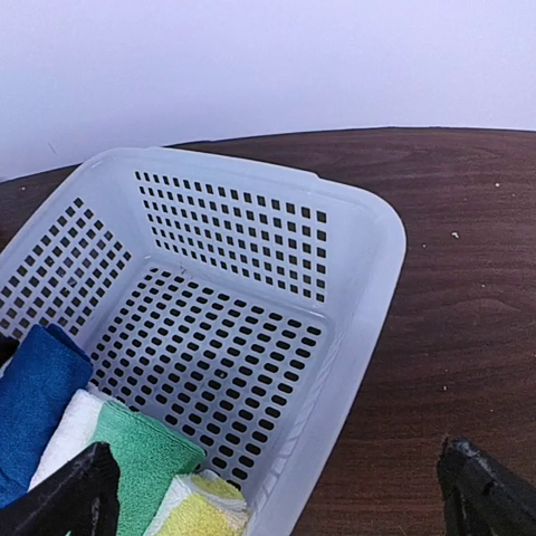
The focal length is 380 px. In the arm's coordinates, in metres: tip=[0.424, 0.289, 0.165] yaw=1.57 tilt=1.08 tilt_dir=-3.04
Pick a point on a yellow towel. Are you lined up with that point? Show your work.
Yellow towel: at (202, 505)
Spot straight below the gripper: (303, 482)
Gap right in the picture ≈ -0.052 m
Gap up in the picture ≈ -0.009 m
Picture right, in the arm's axes = (cos(yaw), sin(yaw)) = (cos(1.57), sin(1.57)) = (0.001, 1.000)
Picture up, in the arm's axes = (-sin(yaw), cos(yaw)) = (-1.000, 0.001)
Move = gap right · picture right + gap up · picture up = -0.052 · (0.001, 1.000) + (-0.009) · (-1.000, 0.001) = (0.009, -0.052) m
New position = tip + move = (0.424, 0.289) + (0.009, -0.052) = (0.433, 0.237) m
Distance to move = √(0.009² + (-0.052)²) = 0.053 m
Lined up (within 0.02 m)? 0.053 ≥ 0.02, so no
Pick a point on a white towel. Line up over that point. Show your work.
White towel: at (73, 434)
Spot straight below the gripper: (303, 482)
Gap right in the picture ≈ -0.150 m
Gap up in the picture ≈ 0.026 m
Picture right, in the arm's axes = (cos(yaw), sin(yaw)) = (cos(1.57), sin(1.57)) = (0.001, 1.000)
Picture up, in the arm's axes = (-sin(yaw), cos(yaw)) = (-1.000, 0.001)
Move = gap right · picture right + gap up · picture up = -0.150 · (0.001, 1.000) + 0.026 · (-1.000, 0.001) = (-0.026, -0.150) m
New position = tip + move = (0.424, 0.289) + (-0.026, -0.150) = (0.398, 0.139) m
Distance to move = √((-0.026)² + (-0.150)²) = 0.152 m
Already lined up (within 0.02 m)? 0.152 ≥ 0.02, so no
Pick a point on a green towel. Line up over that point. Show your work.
Green towel: at (150, 452)
Spot straight below the gripper: (303, 482)
Gap right in the picture ≈ -0.082 m
Gap up in the picture ≈ 0.017 m
Picture right, in the arm's axes = (cos(yaw), sin(yaw)) = (cos(1.57), sin(1.57)) = (0.001, 1.000)
Picture up, in the arm's axes = (-sin(yaw), cos(yaw)) = (-1.000, 0.001)
Move = gap right · picture right + gap up · picture up = -0.082 · (0.001, 1.000) + 0.017 · (-1.000, 0.001) = (-0.017, -0.082) m
New position = tip + move = (0.424, 0.289) + (-0.017, -0.082) = (0.407, 0.207) m
Distance to move = √((-0.017)² + (-0.082)²) = 0.084 m
Already lined up (within 0.02 m)? 0.084 ≥ 0.02, so no
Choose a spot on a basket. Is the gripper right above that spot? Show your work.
Basket: at (221, 285)
Spot straight below the gripper: (303, 482)
Gap right in the picture ≈ -0.073 m
Gap up in the picture ≈ 0.165 m
Picture right, in the arm's axes = (cos(yaw), sin(yaw)) = (cos(1.57), sin(1.57)) = (0.001, 1.000)
Picture up, in the arm's axes = (-sin(yaw), cos(yaw)) = (-1.000, 0.001)
Move = gap right · picture right + gap up · picture up = -0.073 · (0.001, 1.000) + 0.165 · (-1.000, 0.001) = (-0.165, -0.073) m
New position = tip + move = (0.424, 0.289) + (-0.165, -0.073) = (0.259, 0.216) m
Distance to move = √((-0.165)² + (-0.073)²) = 0.180 m
Lined up (within 0.02 m)? 0.180 ≥ 0.02, so no
